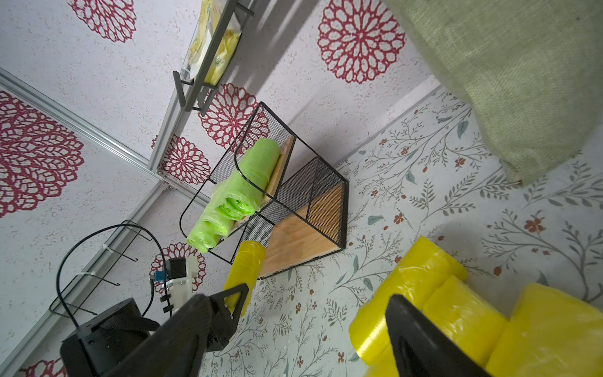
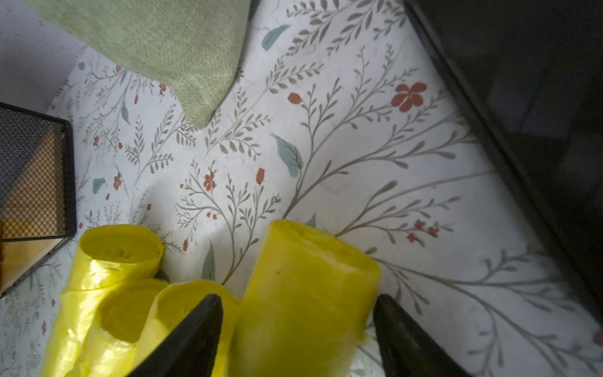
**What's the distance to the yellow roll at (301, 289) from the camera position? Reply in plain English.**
0.075 m from the camera.

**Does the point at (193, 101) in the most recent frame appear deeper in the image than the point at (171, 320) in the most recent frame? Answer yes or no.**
yes

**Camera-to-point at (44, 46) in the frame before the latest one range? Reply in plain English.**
Roughly 0.545 m.

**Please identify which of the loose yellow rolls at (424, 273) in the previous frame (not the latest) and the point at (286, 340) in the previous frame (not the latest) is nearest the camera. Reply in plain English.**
Pretty sure it's the loose yellow rolls at (424, 273) in the previous frame (not the latest).

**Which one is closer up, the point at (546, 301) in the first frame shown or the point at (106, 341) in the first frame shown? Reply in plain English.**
The point at (546, 301) in the first frame shown, I think.

